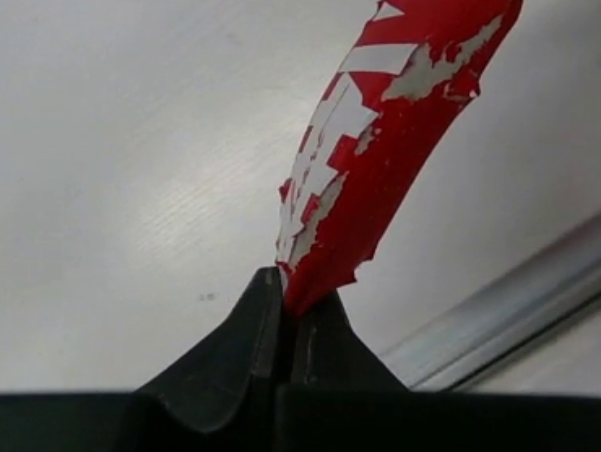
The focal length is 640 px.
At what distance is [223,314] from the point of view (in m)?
0.365

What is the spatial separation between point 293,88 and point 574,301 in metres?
0.185

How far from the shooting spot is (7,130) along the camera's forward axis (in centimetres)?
36.5

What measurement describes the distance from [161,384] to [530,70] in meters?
0.282

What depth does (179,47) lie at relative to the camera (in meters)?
0.340

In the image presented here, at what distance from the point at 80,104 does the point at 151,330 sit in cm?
13.4

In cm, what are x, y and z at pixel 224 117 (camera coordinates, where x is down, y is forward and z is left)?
(-5.8, 34.3, 4.0)

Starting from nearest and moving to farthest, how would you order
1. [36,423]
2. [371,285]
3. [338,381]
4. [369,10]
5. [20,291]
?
[36,423] < [338,381] < [369,10] < [371,285] < [20,291]

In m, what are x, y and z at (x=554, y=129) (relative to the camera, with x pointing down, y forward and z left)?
(-0.049, 0.317, -0.129)

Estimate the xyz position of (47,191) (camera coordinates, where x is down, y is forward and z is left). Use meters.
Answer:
(-0.020, 0.368, 0.144)

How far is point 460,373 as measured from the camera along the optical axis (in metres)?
0.347

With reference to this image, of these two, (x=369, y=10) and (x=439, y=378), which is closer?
(x=369, y=10)

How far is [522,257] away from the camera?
0.333 metres

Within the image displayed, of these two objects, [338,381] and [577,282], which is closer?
[338,381]

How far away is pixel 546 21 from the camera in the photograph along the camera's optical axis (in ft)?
1.009

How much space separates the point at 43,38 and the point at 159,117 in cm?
7.8

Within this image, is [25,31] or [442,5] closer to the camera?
[442,5]

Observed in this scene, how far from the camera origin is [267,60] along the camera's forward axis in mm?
333

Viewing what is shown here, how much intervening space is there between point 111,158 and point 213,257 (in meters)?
0.079

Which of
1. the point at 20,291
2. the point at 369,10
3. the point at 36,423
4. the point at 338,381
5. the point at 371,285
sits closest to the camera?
the point at 36,423

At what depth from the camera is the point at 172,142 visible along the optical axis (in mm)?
350

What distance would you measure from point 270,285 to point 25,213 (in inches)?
11.28

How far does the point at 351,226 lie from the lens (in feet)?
0.362
